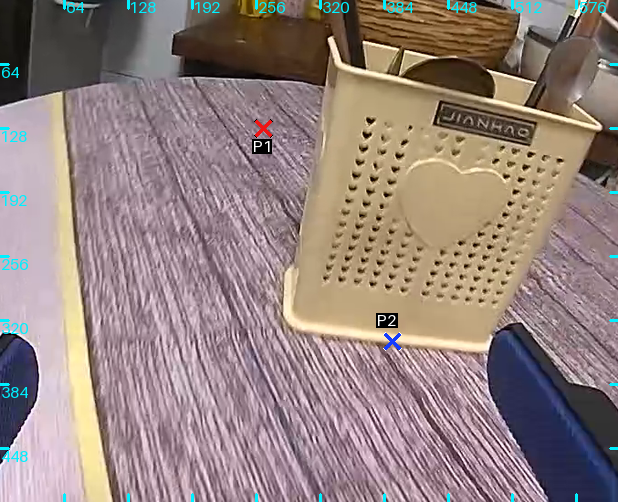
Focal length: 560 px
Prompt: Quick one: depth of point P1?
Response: around 55.8 centimeters

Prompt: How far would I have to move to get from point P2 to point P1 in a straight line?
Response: around 31.0 centimeters

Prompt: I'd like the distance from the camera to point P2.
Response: around 32.3 centimeters

